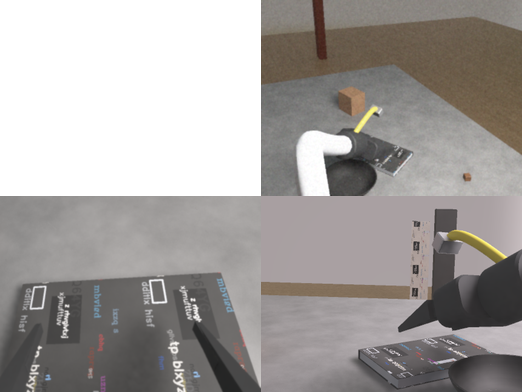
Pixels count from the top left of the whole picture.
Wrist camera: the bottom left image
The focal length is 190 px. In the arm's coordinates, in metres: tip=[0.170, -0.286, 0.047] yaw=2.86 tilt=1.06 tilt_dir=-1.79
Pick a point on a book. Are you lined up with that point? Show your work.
Book: pixel (127, 352)
Spot straight below the gripper: (120, 337)
Offset right in the image ≈ 0.004 m
Offset up in the image ≈ -0.011 m
Image right, in the arm's axes = (cos(yaw), sin(yaw)) = (cos(2.86), sin(2.86)) = (-0.961, 0.278)
Image up, in the arm's axes = (-sin(yaw), cos(yaw)) = (-0.278, -0.961)
Move = offset right × image right + offset up × image up = 0.004 × (-0.961, 0.278) + (-0.011) × (-0.278, -0.961) = (-0.001, 0.012) m
Goal = tip + move = (0.170, -0.286) + (-0.001, 0.012) = (0.169, -0.274) m
Length of the move = √((-0.001)² + 0.012²) = 0.012 m
Lined up (within 0.02 m)? 0.012 < 0.02, so yes
